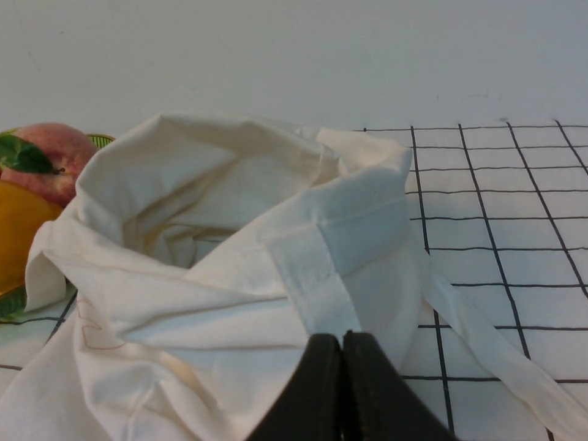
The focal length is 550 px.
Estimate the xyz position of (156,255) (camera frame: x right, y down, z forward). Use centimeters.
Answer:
(-9.1, 2.3, 37.2)

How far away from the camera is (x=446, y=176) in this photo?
49.9 cm

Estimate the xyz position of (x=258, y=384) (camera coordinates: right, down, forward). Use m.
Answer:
(-0.016, 0.073, 0.248)

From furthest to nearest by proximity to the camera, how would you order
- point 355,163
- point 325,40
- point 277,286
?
point 325,40, point 355,163, point 277,286

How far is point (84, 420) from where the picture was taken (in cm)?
27.1

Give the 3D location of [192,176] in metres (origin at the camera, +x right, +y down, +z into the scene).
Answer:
(-0.067, -0.029, 0.374)

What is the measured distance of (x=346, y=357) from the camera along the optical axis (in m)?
0.10

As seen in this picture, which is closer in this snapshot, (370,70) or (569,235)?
(569,235)

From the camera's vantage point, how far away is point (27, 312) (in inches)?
15.10

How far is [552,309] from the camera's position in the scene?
1.161ft

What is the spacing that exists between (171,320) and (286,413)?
0.17 metres

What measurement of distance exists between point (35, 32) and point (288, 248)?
0.46 m

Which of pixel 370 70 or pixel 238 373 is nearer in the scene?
pixel 238 373

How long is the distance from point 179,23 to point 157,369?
0.38 m

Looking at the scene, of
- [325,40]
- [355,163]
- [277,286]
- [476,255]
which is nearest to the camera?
[277,286]

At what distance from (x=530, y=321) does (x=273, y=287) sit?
20.2 cm

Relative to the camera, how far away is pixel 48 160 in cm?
42.2

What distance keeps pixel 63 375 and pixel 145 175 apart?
127 mm

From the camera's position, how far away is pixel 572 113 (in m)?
0.57

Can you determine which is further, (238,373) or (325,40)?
(325,40)

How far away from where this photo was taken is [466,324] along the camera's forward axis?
0.33 meters

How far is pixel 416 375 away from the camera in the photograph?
0.32 meters

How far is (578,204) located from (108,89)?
468mm
